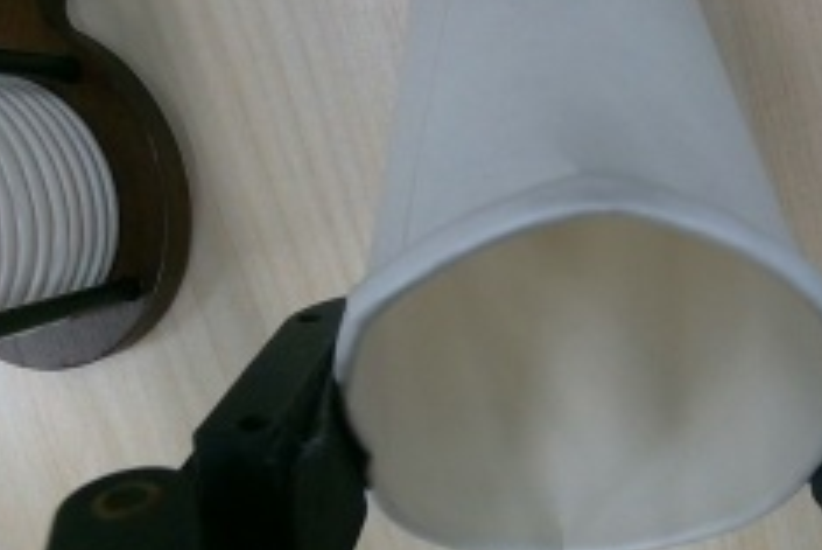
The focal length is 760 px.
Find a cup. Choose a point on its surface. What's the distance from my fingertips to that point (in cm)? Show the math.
Where the fingertips would meet: pixel (589, 341), depth ≈ 11.4 cm
Cup: pixel (526, 355), depth ≈ 10.4 cm
Forward = object depth − fingertip depth = 10.4 − 11.4 = -1.0 cm
Right of the fingertips ≈ -0.9 cm
Down from the fingertips ≈ 0.1 cm
Total distance = √(forward² + right² + down²) = √((-1.0)² + (-0.9)² + 0.1²) = 1.3 cm
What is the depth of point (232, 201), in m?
0.22
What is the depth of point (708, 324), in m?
0.09
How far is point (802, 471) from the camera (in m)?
0.09
